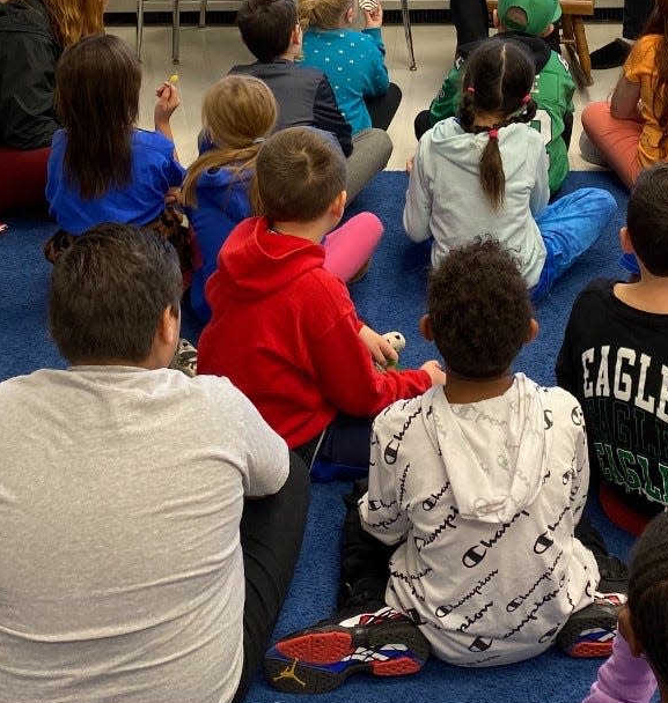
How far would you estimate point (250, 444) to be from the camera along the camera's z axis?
1.96 meters

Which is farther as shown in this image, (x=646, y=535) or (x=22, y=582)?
(x=22, y=582)

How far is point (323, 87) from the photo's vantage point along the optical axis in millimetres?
3545

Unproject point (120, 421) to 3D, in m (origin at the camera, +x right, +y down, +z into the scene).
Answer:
(-0.28, 0.09, 1.81)

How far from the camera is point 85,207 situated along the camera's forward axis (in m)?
3.23

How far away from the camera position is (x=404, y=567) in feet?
7.24

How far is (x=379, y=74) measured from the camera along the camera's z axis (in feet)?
13.1

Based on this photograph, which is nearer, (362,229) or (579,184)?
(362,229)

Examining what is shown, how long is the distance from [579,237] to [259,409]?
1.30 meters

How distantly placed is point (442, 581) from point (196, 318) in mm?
1379

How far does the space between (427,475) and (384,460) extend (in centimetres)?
8

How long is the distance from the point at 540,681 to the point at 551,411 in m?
0.45

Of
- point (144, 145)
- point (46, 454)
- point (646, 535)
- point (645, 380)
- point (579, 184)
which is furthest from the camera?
point (579, 184)

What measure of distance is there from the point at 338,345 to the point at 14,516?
31.9 inches

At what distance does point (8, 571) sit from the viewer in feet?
6.01

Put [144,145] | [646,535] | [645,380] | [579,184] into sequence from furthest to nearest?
[579,184], [144,145], [645,380], [646,535]

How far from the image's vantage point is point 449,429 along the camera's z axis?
80.8 inches

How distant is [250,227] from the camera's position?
2598 mm

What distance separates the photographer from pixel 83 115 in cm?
310

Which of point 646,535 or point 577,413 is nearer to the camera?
point 646,535

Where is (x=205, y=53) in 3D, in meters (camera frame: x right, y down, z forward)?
(-0.55, -1.28, 5.72)

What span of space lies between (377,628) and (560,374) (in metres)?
0.59

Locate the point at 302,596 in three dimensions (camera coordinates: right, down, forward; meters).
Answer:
(-0.05, 0.43, 2.41)
